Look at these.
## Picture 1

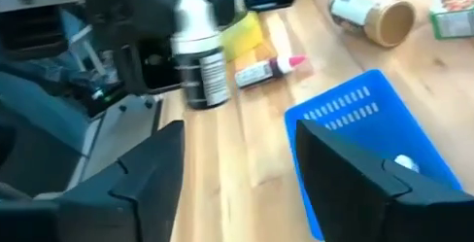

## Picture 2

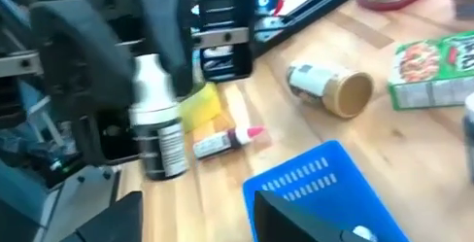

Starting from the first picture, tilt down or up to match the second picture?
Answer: Up
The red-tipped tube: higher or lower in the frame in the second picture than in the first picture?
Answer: Lower
